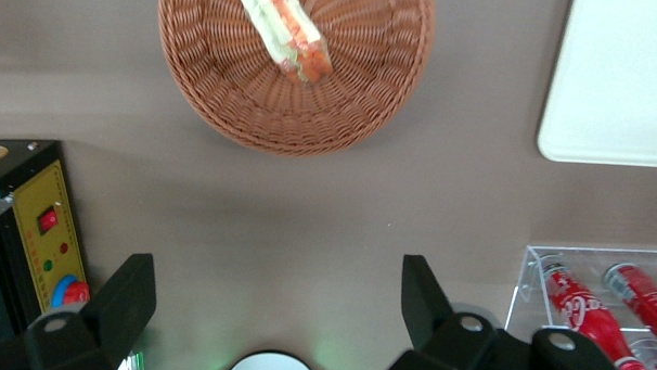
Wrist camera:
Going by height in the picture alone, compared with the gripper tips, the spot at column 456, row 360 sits lower.
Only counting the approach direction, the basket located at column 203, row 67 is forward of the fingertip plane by 34.6cm.
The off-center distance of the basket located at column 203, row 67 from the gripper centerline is 11.5cm left.
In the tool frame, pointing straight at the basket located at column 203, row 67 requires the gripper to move up.
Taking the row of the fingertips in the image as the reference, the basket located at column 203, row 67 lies above it.
